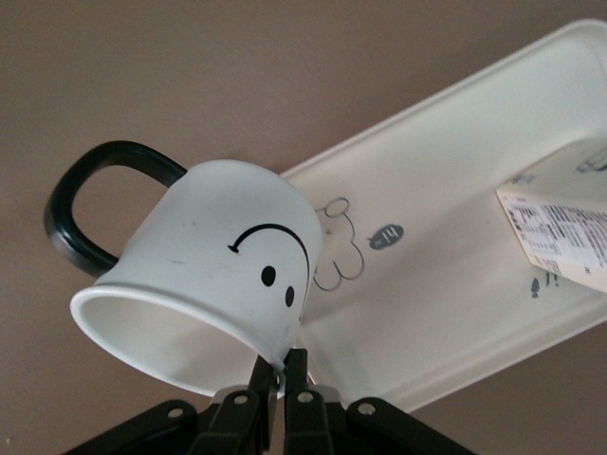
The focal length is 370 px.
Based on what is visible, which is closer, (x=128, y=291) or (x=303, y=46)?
(x=128, y=291)

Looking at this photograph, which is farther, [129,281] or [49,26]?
[49,26]

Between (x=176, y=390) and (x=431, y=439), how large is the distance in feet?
0.857

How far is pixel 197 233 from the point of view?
5.21 inches

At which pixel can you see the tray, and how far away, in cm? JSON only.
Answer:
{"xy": [455, 190], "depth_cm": 27.6}

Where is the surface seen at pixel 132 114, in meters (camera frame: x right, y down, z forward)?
(-0.124, -0.084, 0.260)

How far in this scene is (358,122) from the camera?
10.44 inches

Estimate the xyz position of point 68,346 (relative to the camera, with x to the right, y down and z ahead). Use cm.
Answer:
(-19.1, 9.2, 29.2)

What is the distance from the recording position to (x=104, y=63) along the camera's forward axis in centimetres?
25.4

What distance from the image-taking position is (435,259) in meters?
0.286

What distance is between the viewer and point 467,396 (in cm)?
31.0

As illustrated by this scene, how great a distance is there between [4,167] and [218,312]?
251 millimetres

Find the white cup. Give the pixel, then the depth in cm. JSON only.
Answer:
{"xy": [219, 275], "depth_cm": 12.6}

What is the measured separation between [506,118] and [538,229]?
84 mm

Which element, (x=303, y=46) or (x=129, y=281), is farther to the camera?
(x=303, y=46)

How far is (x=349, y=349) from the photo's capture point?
29.7cm

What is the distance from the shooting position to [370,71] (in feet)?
0.849

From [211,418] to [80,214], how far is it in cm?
22.4

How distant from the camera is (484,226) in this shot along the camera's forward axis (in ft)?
0.926
